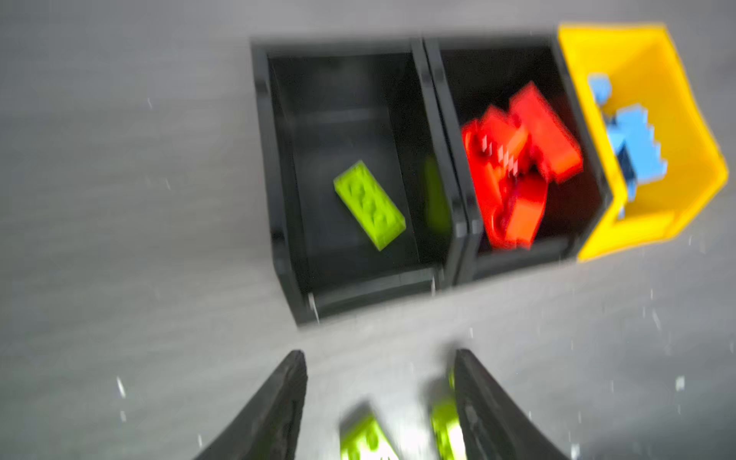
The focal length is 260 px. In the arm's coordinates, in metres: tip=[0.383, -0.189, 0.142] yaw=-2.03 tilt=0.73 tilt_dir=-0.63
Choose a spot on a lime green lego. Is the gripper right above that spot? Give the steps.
Lime green lego: at (369, 203)
Where the gripper would land: (351, 324)
Offset right in the picture ≈ 0.013 m
Offset up in the picture ≈ 0.096 m
Picture right, in the arm's axes = (cos(yaw), sin(yaw)) = (cos(-2.03), sin(-2.03)) = (-0.443, -0.896)
Picture up, in the arm's axes = (-sin(yaw), cos(yaw)) = (0.896, -0.443)
Move = offset right × picture right + offset up × picture up = 0.013 × (-0.443, -0.896) + 0.096 × (0.896, -0.443) = (0.080, -0.054) m
New position = tip + move = (0.383, -0.189) + (0.080, -0.054) = (0.463, -0.243) m
Length of the move = √(0.080² + (-0.054)²) = 0.097 m
Lined up (within 0.02 m)? 0.097 ≥ 0.02, so no
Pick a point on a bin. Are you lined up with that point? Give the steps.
Bin: at (346, 99)
Where the gripper would land: (351, 324)
Offset right in the picture ≈ -0.010 m
Offset up in the picture ≈ 0.181 m
Picture right, in the arm's axes = (cos(yaw), sin(yaw)) = (cos(-2.03), sin(-2.03)) = (-0.443, -0.896)
Picture up, in the arm's axes = (-sin(yaw), cos(yaw)) = (0.896, -0.443)
Move = offset right × picture right + offset up × picture up = -0.010 × (-0.443, -0.896) + 0.181 × (0.896, -0.443) = (0.167, -0.071) m
New position = tip + move = (0.383, -0.189) + (0.167, -0.071) = (0.550, -0.260) m
Length of the move = √(0.167² + (-0.071)²) = 0.181 m
Lined up (within 0.02 m)? 0.181 ≥ 0.02, so no
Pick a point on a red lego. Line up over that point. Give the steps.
Red lego: at (556, 154)
Where the gripper would land: (351, 324)
Offset right in the picture ≈ 0.141 m
Offset up in the picture ≈ 0.116 m
Picture right, in the arm's axes = (cos(yaw), sin(yaw)) = (cos(-2.03), sin(-2.03)) = (-0.443, -0.896)
Picture up, in the arm's axes = (-sin(yaw), cos(yaw)) = (0.896, -0.443)
Move = offset right × picture right + offset up × picture up = 0.141 × (-0.443, -0.896) + 0.116 × (0.896, -0.443) = (0.041, -0.178) m
New position = tip + move = (0.383, -0.189) + (0.041, -0.178) = (0.424, -0.367) m
Length of the move = √(0.041² + (-0.178)²) = 0.183 m
Lined up already (within 0.02 m)? 0.183 ≥ 0.02, so no
